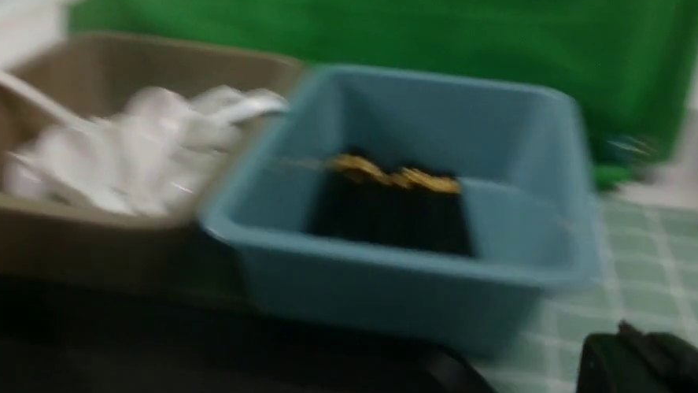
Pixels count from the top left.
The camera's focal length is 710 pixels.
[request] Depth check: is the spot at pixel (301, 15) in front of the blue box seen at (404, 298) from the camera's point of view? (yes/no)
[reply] no
